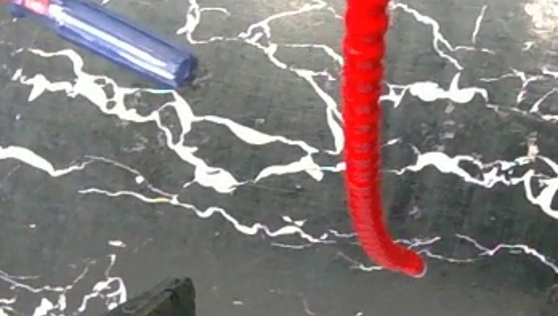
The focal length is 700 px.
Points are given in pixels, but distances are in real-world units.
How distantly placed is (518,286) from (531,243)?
24mm

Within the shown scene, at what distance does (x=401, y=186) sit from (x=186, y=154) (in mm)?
106

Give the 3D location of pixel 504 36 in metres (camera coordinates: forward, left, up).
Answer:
(0.307, -0.102, 0.055)

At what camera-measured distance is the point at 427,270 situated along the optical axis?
338 mm

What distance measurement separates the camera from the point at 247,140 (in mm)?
340

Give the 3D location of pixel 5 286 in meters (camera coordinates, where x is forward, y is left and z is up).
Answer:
(0.382, 0.142, -0.068)

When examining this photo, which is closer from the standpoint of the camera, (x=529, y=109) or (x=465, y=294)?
(x=529, y=109)

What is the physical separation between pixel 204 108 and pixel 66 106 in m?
0.068

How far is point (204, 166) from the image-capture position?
347 mm

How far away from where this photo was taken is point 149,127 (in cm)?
34.8

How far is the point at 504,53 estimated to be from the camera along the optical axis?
30.9 centimetres

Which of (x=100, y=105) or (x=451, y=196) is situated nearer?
(x=451, y=196)

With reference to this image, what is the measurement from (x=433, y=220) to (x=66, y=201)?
18.4 cm

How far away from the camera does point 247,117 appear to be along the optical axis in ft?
1.109

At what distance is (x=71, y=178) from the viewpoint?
1.185 feet

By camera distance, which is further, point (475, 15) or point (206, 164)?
point (206, 164)

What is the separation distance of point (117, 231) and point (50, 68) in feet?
0.279

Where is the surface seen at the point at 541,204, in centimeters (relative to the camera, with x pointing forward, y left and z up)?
(32.1, -12.7, -2.2)

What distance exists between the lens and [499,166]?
32.0 centimetres

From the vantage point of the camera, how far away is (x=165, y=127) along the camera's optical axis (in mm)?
346

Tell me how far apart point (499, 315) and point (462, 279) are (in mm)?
27
